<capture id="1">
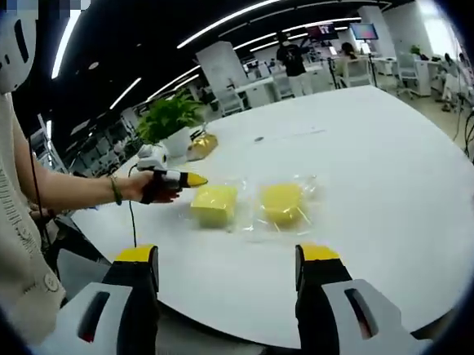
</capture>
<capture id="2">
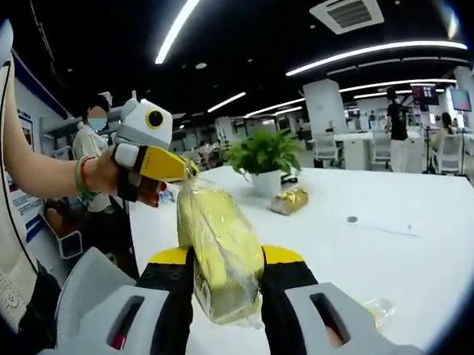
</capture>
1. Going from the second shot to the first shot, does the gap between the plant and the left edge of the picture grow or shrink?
Shrink
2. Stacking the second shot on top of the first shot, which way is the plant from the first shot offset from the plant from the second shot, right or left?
Left
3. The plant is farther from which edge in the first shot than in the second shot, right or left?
Right
